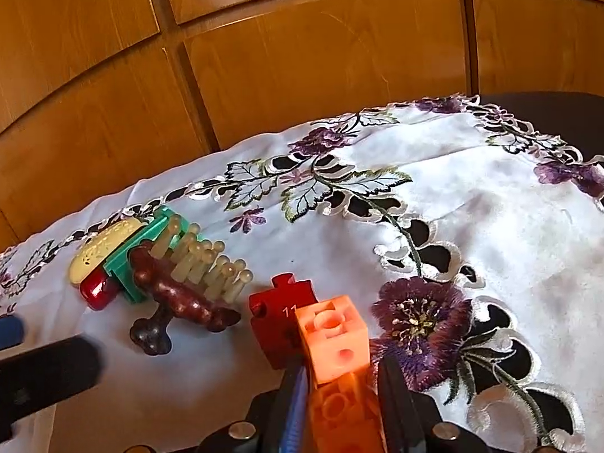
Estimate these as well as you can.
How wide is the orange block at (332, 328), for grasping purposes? 0.020 metres
